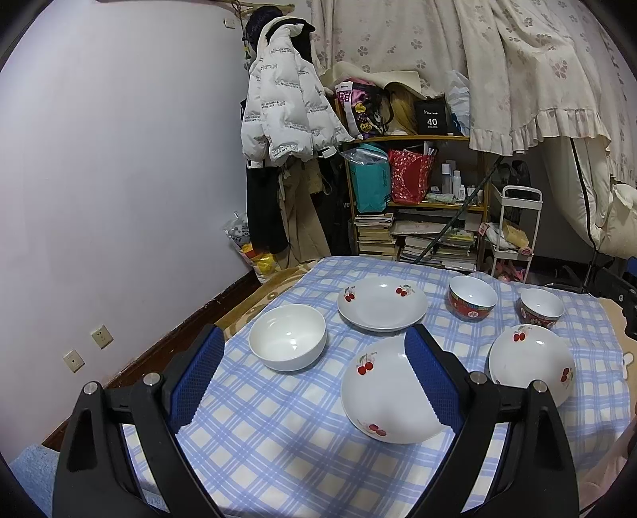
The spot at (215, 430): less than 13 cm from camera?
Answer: No
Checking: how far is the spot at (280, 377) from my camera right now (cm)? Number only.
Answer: 38.4
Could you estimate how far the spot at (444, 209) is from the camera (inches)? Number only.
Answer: 41.3
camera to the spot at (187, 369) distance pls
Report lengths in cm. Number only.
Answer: 7.2
